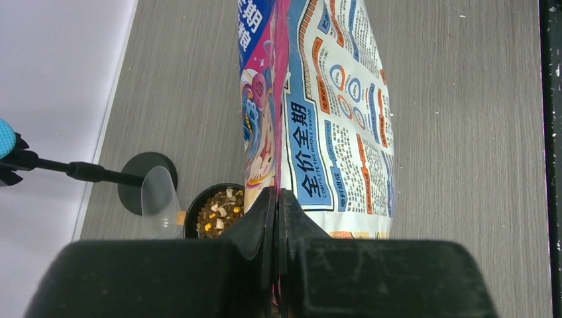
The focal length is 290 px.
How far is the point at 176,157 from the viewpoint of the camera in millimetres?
497

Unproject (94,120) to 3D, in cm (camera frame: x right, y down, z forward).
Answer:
(-36.0, -7.5, 54.8)

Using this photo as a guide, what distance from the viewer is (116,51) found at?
22.71 inches

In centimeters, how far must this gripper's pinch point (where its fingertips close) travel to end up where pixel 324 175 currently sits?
5.7

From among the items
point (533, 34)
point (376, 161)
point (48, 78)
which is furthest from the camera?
point (48, 78)

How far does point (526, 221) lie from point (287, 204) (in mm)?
397

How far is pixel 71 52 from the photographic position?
49.7cm

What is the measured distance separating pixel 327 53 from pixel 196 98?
0.333 meters

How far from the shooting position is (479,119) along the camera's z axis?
0.397 m

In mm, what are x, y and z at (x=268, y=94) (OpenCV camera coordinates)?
(-8, -41, 181)

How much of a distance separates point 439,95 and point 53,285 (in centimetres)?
47.5

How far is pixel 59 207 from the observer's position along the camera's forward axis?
0.501 meters

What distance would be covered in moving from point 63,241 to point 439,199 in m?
0.625

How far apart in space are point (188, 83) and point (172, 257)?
1.760 feet

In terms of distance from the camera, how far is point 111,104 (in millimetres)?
557

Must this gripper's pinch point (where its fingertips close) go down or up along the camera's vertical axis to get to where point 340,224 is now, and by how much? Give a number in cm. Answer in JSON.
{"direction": "down", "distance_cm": 2.6}

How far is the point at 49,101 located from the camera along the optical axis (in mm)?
469

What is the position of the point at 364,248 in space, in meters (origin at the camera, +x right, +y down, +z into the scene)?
(0.010, 0.010, 0.033)

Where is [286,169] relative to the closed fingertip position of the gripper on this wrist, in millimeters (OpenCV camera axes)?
(7, -13, 19)

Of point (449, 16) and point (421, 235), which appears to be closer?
point (421, 235)

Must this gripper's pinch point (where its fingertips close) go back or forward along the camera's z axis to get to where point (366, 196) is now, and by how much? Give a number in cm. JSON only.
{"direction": "forward", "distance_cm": 8.1}

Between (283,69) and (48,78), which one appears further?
(48,78)

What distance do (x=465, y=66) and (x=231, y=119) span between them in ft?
1.207

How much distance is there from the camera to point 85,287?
30 mm

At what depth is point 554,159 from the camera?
1.199 ft

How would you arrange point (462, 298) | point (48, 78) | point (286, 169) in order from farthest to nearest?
point (48, 78), point (286, 169), point (462, 298)
